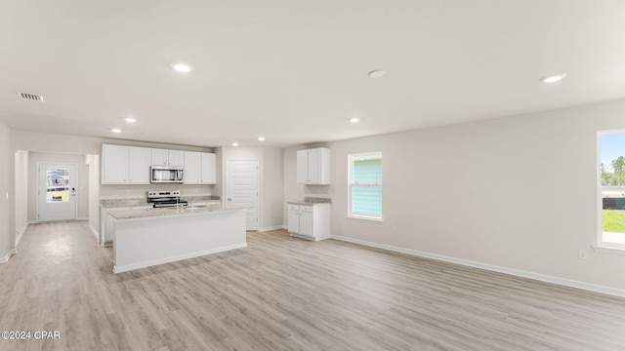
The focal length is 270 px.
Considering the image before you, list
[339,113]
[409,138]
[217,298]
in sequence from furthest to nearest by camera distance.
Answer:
[409,138] → [339,113] → [217,298]

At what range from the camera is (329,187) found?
21.8ft

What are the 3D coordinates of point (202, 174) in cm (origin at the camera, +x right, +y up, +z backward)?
(-297, 4, -729)

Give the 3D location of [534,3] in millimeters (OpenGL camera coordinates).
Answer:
(1216, 944, -1475)

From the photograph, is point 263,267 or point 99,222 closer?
point 263,267

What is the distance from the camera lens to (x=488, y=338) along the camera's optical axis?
2.38m

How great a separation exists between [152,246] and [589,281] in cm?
628

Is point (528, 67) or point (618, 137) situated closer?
point (528, 67)

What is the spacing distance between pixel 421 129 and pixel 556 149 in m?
1.94

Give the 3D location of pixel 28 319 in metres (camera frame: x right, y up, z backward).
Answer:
(-2.84, -1.44, -2.70)

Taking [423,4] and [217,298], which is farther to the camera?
[217,298]

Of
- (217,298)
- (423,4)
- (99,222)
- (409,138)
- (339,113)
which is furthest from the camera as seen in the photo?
(99,222)

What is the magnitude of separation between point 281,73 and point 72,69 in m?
1.75

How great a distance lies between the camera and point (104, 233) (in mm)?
5734

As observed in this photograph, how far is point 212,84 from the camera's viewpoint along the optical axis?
2.66 meters

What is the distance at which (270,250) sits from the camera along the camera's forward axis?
5410mm

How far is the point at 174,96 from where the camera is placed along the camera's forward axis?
3.02 m

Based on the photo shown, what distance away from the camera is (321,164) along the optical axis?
645 centimetres

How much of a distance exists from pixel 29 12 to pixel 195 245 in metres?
4.16

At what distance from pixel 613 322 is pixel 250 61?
4.24 m

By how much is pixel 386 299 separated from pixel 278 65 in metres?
2.79

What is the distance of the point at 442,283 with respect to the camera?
144 inches

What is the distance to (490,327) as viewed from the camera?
2562 millimetres
